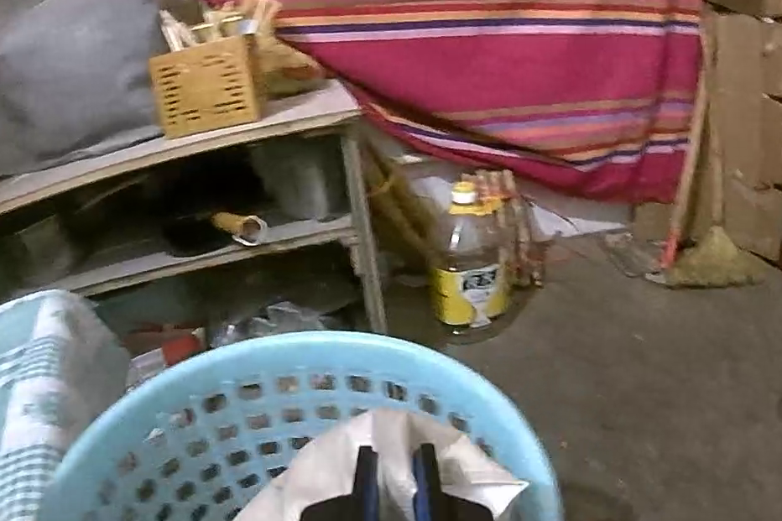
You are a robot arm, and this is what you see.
Question: If the arm drove the camera straight at either of the whitish cloth-like wad or the oil bottle at pixel [472, 271] at the same speed, which would leave less time to stop before impact?
a. the oil bottle
b. the whitish cloth-like wad
Answer: b. the whitish cloth-like wad

Question: If this photo were cropped to just its right half, would most of the pale blue perforated plastic basket at pixel [174, 461] survive the crop?
a. no
b. yes
Answer: a. no

Question: If a box is put right beside the oil bottle at pixel [472, 271] on its right-hand side in the picture, is it horizontally closer to the whitish cloth-like wad than the oil bottle at pixel [472, 271] is?
a. no
b. yes
Answer: a. no

Question: Suppose the oil bottle at pixel [472, 271] and the whitish cloth-like wad were shifted, keeping their distances from the camera, so it looked straight through both. Which would be in front, the whitish cloth-like wad or the oil bottle at pixel [472, 271]?
a. the oil bottle
b. the whitish cloth-like wad
Answer: b. the whitish cloth-like wad

Question: Suppose this picture is shown in an ordinary, unmirrored preview. Does the whitish cloth-like wad appear on the left or right side of the oil bottle at pixel [472, 271]?
a. right
b. left
Answer: b. left

